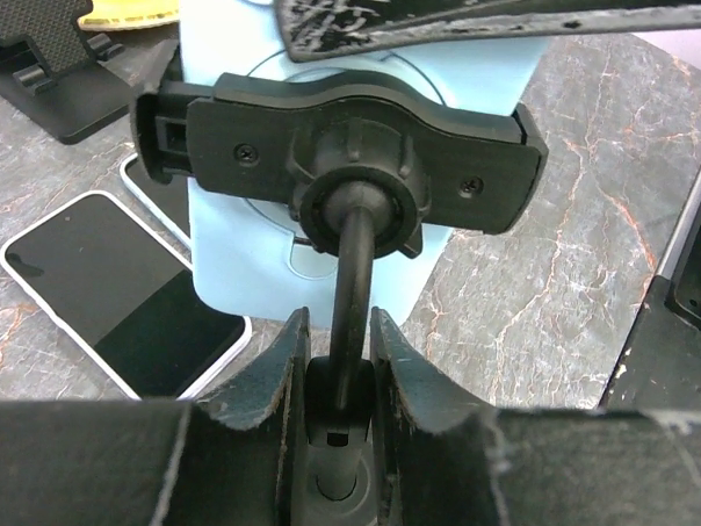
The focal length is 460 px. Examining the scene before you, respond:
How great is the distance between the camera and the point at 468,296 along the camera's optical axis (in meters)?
0.316

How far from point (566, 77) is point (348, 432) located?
0.488m

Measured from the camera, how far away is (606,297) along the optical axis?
33.4 centimetres

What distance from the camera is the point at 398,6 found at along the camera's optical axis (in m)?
0.080

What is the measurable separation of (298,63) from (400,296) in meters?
0.081

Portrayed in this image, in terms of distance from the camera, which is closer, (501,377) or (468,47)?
(468,47)

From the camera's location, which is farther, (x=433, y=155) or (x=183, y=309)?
(x=183, y=309)

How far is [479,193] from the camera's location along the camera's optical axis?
105 mm

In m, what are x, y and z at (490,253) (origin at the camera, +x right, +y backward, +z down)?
(0.104, -0.338, -0.007)

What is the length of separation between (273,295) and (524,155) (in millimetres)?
91

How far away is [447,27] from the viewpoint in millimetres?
81

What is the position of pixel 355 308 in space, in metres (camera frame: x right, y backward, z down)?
(0.001, -0.096, 0.010)

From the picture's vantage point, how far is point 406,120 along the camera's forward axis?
3.71 inches

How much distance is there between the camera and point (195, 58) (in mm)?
97

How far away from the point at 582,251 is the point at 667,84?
0.289 meters

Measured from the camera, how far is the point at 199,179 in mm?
106

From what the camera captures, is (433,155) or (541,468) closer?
(541,468)

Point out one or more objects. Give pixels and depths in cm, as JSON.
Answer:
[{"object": "light-blue phone", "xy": [251, 274], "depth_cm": 14.7}]
